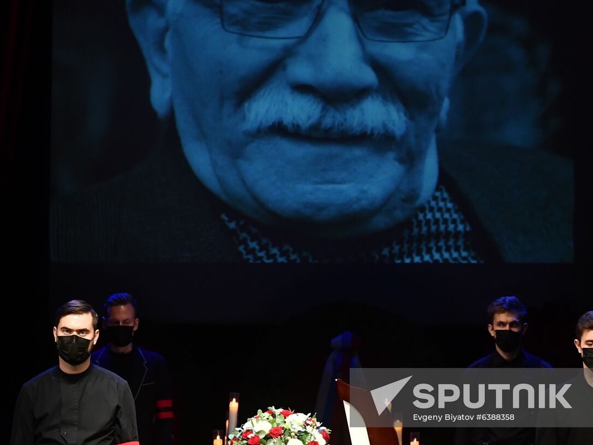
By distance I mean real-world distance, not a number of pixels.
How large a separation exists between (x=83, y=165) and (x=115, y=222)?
1.33 feet

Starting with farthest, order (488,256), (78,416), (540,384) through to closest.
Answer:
(488,256) > (540,384) > (78,416)

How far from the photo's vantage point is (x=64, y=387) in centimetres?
663

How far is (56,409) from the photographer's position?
6531 mm

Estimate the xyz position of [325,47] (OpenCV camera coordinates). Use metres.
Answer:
(0.18, -1.08, 11.45)

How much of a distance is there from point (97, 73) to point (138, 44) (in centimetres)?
32

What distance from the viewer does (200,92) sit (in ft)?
38.1

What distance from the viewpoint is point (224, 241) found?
11.5 meters

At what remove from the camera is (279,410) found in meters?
6.26

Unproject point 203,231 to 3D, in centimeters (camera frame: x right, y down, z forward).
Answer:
(-58, 6, 1150)

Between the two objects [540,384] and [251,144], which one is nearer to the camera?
[540,384]

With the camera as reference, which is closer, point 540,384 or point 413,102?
point 540,384

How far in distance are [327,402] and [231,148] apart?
251cm

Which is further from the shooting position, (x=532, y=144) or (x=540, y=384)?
(x=532, y=144)

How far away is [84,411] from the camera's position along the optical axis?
6568 millimetres

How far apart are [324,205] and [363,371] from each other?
1.05 meters

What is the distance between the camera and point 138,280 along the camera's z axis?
11464 millimetres

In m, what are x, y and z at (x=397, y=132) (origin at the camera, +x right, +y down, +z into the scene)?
(0.64, -0.56, 11.57)

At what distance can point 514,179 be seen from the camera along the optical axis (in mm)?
11464

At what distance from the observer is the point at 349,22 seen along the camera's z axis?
37.7ft

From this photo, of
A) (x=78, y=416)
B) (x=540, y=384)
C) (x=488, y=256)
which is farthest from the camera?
(x=488, y=256)

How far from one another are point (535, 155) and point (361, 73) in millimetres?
1197

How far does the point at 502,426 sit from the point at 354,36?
12.3ft
